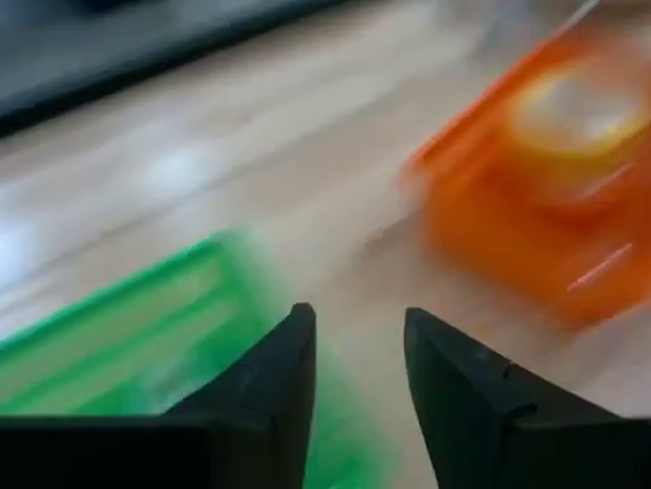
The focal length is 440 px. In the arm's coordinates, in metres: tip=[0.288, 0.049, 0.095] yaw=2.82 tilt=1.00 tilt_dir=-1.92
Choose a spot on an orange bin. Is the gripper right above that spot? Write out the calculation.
Orange bin: at (590, 260)
Spot straight below the gripper: (339, 433)
Gap right in the image ≈ 0.132 m
Gap up in the image ≈ 0.081 m
Image right, in the arm's axes = (cos(yaw), sin(yaw)) = (cos(2.82), sin(2.82)) = (-0.949, 0.316)
Image up, in the arm's axes = (-sin(yaw), cos(yaw)) = (-0.316, -0.949)
Move = gap right × image right + gap up × image up = 0.132 × (-0.949, 0.316) + 0.081 × (-0.316, -0.949) = (-0.151, -0.035) m
Target = tip + move = (0.288, 0.049) + (-0.151, -0.035) = (0.137, 0.014) m
Length of the move = √((-0.151)² + (-0.035)²) = 0.155 m
Lined up (within 0.02 m)? 0.155 ≥ 0.02, so no
